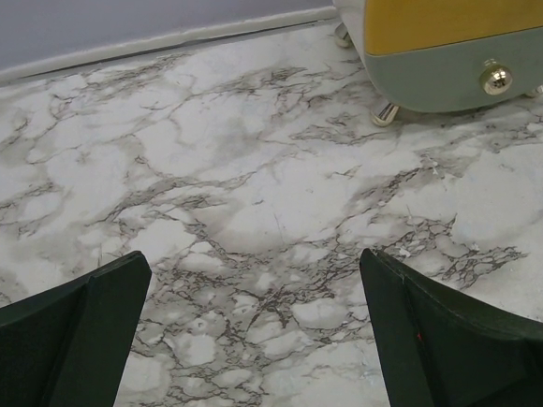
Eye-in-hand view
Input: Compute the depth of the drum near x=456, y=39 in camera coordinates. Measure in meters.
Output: 0.266
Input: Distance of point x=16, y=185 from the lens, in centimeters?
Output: 35.4
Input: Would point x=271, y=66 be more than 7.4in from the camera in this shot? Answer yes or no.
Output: yes
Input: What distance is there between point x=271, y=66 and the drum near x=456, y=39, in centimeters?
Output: 20.3
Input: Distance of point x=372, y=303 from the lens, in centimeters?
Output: 13.7
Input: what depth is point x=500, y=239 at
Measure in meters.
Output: 0.287
